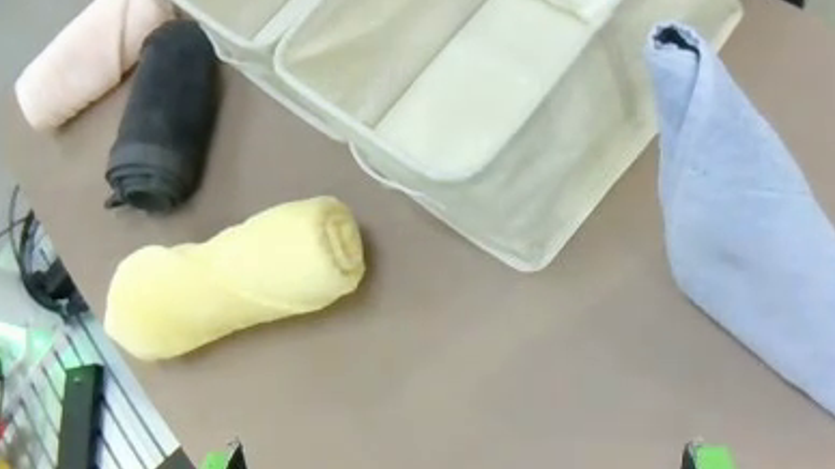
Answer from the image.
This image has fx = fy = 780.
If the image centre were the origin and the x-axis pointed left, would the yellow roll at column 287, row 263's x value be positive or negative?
Positive.

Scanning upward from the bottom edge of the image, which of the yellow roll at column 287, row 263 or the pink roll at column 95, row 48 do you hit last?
The pink roll.

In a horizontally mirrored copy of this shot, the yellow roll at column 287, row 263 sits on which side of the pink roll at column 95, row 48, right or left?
Left.

